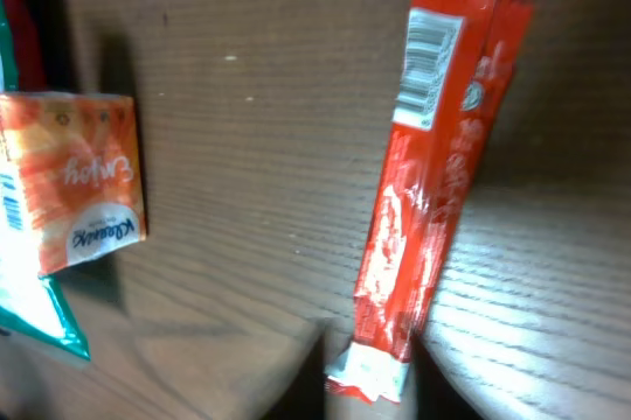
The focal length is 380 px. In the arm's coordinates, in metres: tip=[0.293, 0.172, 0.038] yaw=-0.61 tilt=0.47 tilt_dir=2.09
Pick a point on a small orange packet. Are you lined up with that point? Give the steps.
Small orange packet: pixel (64, 147)
Spot straight below the gripper: (402, 291)
Gap right in the image ≈ -0.138 m
Gap up in the image ≈ 0.044 m
Image right, in the arm's axes = (cos(yaw), sin(yaw)) = (cos(-0.61), sin(-0.61)) = (0.820, -0.573)
Image up, in the arm's axes = (-sin(yaw), cos(yaw)) = (0.573, 0.820)
Move = gap right × image right + gap up × image up = -0.138 × (0.820, -0.573) + 0.044 × (0.573, 0.820) = (-0.088, 0.115) m
Target = tip + move = (0.293, 0.172) + (-0.088, 0.115) = (0.205, 0.287) m
Distance to move = √((-0.088)² + 0.115²) = 0.145 m
Lined up (within 0.02 m)? 0.145 ≥ 0.02, so no
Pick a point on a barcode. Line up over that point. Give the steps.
Barcode: pixel (434, 29)
Spot straight below the gripper: (402, 291)
Gap right in the image ≈ 0.007 m
Gap up in the image ≈ 0.079 m
Image right, in the arm's axes = (cos(yaw), sin(yaw)) = (cos(-0.61), sin(-0.61)) = (0.820, -0.573)
Image up, in the arm's axes = (-sin(yaw), cos(yaw)) = (0.573, 0.820)
Move = gap right × image right + gap up × image up = 0.007 × (0.820, -0.573) + 0.079 × (0.573, 0.820) = (0.051, 0.061) m
Target = tip + move = (0.293, 0.172) + (0.051, 0.061) = (0.344, 0.233) m
Distance to move = √(0.051² + 0.061²) = 0.080 m
Lined up already (within 0.02 m)? 0.080 ≥ 0.02, so no
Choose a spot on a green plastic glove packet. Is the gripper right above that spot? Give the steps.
Green plastic glove packet: pixel (28, 308)
Spot straight below the gripper: (402, 291)
Gap right in the image ≈ -0.206 m
Gap up in the image ≈ -0.045 m
Image right, in the arm's axes = (cos(yaw), sin(yaw)) = (cos(-0.61), sin(-0.61)) = (0.820, -0.573)
Image up, in the arm's axes = (-sin(yaw), cos(yaw)) = (0.573, 0.820)
Move = gap right × image right + gap up × image up = -0.206 × (0.820, -0.573) + (-0.045) × (0.573, 0.820) = (-0.195, 0.081) m
Target = tip + move = (0.293, 0.172) + (-0.195, 0.081) = (0.098, 0.253) m
Distance to move = √((-0.195)² + 0.081²) = 0.211 m
Lined up (within 0.02 m)? 0.211 ≥ 0.02, so no
